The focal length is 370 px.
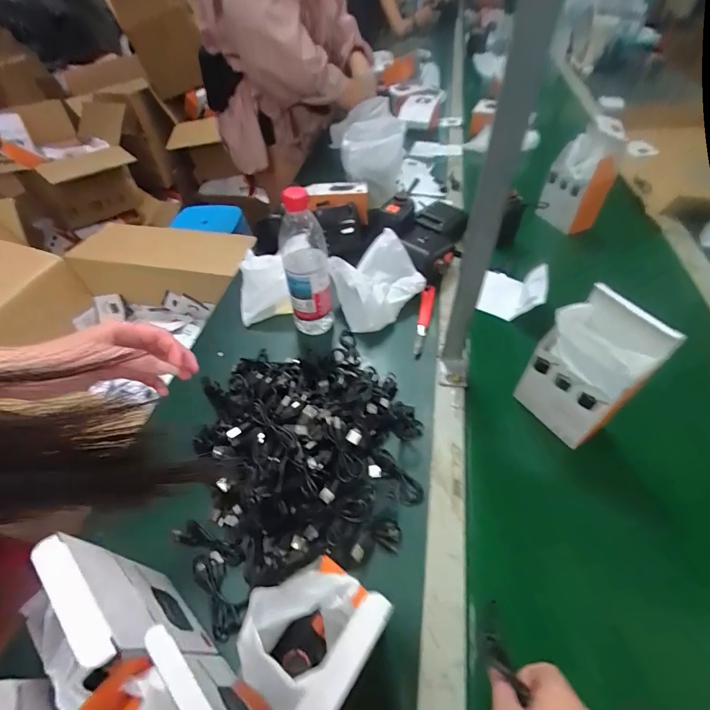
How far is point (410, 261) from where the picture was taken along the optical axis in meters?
0.652

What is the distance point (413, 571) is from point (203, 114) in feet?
6.251

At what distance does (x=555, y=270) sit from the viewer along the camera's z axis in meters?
0.674

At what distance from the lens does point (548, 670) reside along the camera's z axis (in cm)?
29.6

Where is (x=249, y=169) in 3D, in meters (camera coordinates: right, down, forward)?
(-0.320, -0.561, 1.121)

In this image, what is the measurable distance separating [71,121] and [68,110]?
0.087 metres

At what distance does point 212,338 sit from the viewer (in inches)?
24.68

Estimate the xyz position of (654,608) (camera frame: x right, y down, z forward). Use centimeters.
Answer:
(35.2, 29.9, 43.6)

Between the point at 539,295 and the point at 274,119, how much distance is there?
883 millimetres

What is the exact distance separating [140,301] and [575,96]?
195.2 centimetres

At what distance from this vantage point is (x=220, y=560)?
0.399m

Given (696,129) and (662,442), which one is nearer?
(662,442)

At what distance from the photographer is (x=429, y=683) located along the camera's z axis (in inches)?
12.89

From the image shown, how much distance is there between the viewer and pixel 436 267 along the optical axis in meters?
0.662

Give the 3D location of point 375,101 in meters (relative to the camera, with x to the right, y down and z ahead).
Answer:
(0.053, -0.645, 0.941)

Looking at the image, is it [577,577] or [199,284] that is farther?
[199,284]

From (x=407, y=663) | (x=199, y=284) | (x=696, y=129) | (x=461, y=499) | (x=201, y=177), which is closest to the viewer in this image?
(x=407, y=663)

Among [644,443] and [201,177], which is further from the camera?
[201,177]

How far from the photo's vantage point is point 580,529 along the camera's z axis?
0.488 m

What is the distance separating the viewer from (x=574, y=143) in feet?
2.296

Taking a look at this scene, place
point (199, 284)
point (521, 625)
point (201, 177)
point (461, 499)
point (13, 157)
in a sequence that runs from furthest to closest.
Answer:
1. point (201, 177)
2. point (13, 157)
3. point (199, 284)
4. point (521, 625)
5. point (461, 499)

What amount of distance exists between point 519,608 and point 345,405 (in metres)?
0.353

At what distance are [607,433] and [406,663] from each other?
370 millimetres
